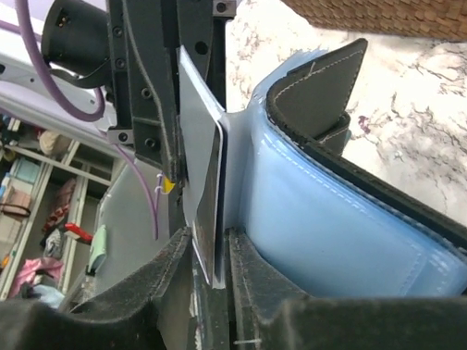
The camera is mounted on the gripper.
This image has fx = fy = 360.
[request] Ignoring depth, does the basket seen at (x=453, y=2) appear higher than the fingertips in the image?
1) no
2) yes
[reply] 2) yes
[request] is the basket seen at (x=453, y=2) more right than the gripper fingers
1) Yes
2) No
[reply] 1) Yes
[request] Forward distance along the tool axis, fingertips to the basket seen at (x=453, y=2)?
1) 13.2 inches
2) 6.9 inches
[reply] 2) 6.9 inches
